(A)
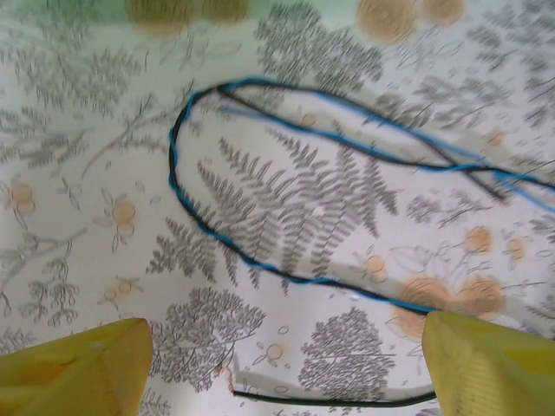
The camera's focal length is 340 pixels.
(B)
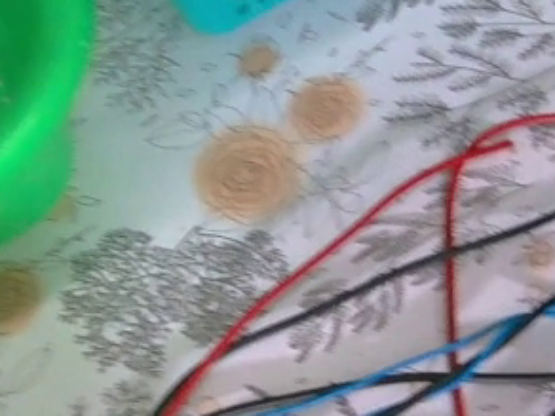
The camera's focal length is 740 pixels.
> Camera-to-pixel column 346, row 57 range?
Roughly 0.310 m
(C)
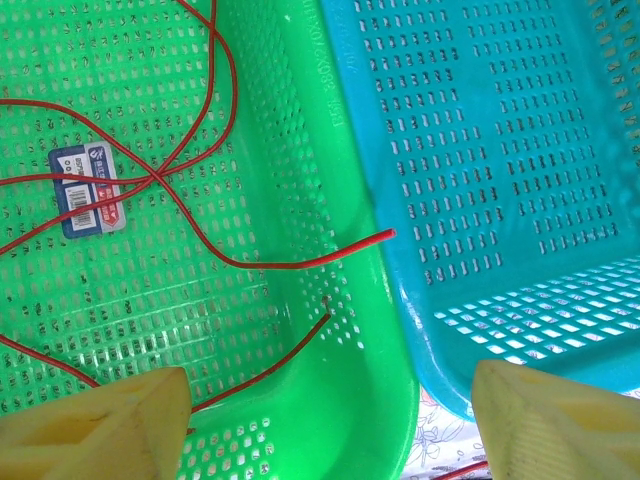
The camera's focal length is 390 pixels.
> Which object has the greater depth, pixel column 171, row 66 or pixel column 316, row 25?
Pixel column 171, row 66
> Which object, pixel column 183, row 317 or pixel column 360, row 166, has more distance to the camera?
Pixel column 183, row 317
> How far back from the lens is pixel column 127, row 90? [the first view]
Roughly 0.203 m
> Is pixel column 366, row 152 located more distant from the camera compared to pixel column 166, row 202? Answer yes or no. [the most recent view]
No
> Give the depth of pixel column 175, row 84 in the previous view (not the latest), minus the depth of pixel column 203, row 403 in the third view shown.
0.086 m
